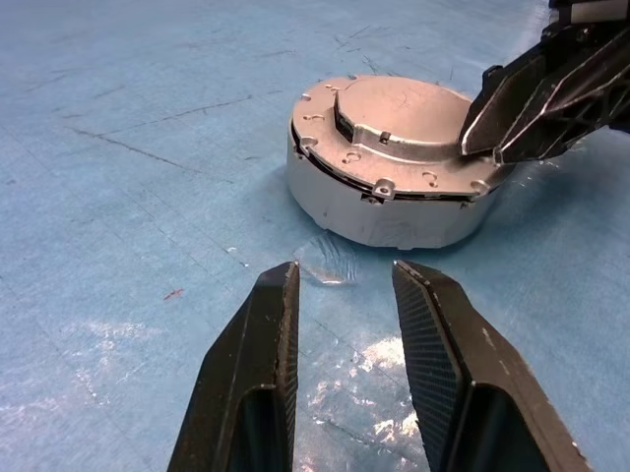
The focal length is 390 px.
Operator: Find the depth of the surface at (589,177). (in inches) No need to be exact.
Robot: 9 in or so.
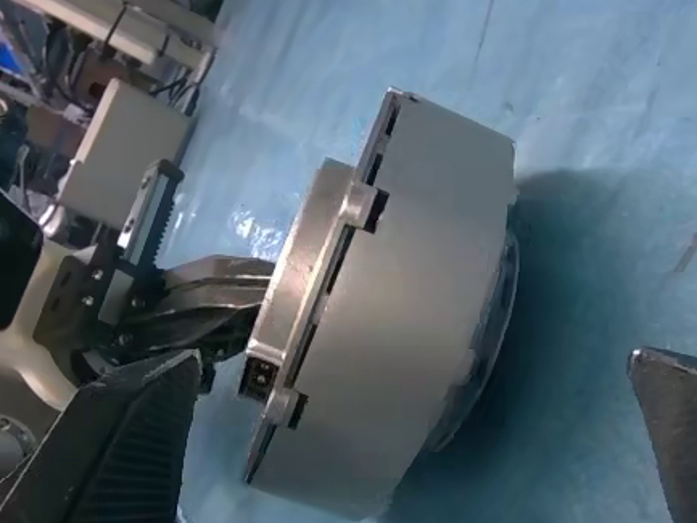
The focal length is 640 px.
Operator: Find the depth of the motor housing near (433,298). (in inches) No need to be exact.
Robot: 5 in or so.
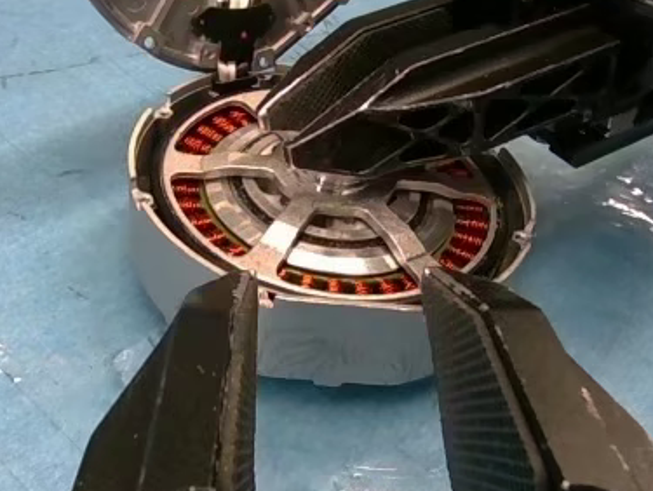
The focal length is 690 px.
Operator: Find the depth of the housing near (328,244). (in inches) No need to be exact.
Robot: 6 in or so.
